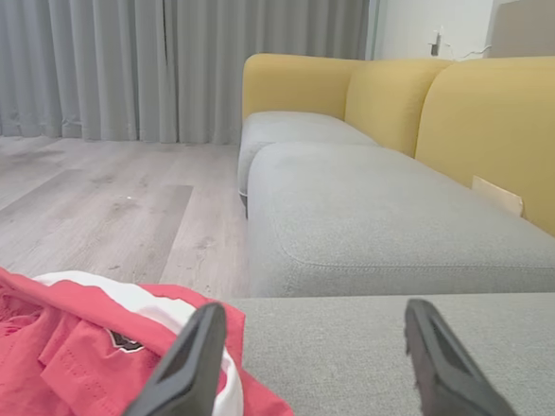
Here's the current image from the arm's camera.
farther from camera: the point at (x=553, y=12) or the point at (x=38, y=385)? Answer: the point at (x=553, y=12)
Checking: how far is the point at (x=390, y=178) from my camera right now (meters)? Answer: around 1.11 m
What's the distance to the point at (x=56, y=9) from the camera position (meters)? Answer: around 3.49 m
